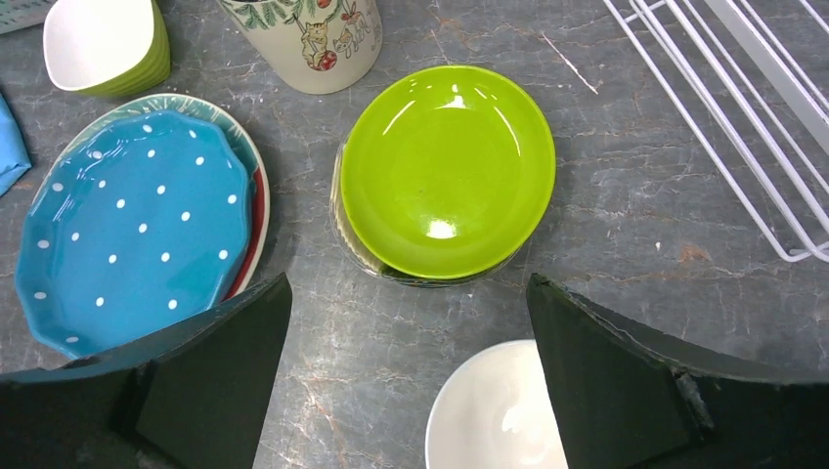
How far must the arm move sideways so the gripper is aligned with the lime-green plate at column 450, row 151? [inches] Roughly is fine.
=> Maybe 1 in right.
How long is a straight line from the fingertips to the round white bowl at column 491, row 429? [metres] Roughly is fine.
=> About 0.17 m from the round white bowl at column 491, row 429.
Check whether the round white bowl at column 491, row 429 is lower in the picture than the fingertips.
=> Yes.
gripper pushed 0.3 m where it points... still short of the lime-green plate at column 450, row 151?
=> no
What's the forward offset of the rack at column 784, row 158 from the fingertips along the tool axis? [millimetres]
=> Approximately 141 mm.
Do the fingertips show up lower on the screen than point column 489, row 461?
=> No.
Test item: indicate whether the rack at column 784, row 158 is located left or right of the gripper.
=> That's right.
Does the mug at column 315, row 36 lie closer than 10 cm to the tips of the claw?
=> no
